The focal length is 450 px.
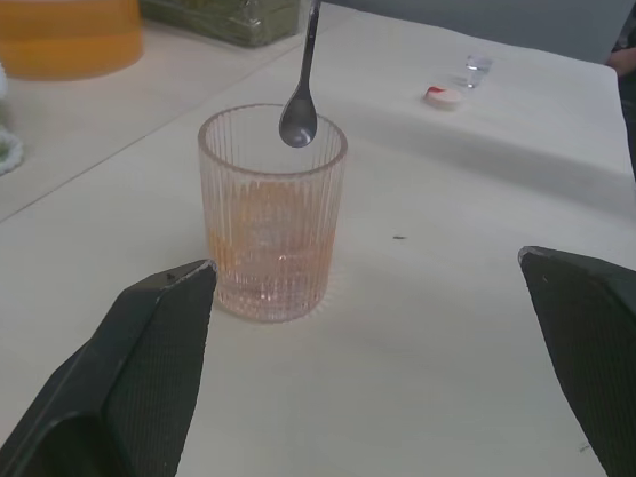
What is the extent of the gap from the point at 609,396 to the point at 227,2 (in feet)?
1.82

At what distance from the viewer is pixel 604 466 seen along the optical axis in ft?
0.24

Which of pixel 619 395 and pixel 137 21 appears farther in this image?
pixel 137 21

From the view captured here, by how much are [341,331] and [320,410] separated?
0.05m

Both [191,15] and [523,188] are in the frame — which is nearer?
[523,188]

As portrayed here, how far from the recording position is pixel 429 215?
1.057 ft

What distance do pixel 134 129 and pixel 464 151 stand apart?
28.7 centimetres

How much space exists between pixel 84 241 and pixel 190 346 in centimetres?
22.5

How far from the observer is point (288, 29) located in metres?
0.58

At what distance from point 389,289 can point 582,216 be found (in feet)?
0.60

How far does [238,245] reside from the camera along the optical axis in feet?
0.69

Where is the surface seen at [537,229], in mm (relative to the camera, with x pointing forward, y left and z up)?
(321, -158, 6)

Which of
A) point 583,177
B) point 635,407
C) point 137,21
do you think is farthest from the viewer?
point 137,21

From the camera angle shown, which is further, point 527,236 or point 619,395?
point 527,236

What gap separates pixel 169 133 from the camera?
0.38 m

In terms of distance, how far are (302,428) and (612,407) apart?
0.15m

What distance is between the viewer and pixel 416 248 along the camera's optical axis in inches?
11.53

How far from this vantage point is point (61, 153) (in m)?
0.35

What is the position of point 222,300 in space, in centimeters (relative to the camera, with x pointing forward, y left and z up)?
(24.4, 5.1, -3.3)

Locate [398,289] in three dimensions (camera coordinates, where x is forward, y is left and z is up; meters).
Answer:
(0.263, -0.047, -0.030)

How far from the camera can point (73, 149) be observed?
35.1 cm

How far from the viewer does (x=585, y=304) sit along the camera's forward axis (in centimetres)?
7.7

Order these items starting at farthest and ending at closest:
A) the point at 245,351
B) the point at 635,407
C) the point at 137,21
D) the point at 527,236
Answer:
the point at 137,21 > the point at 527,236 > the point at 245,351 > the point at 635,407
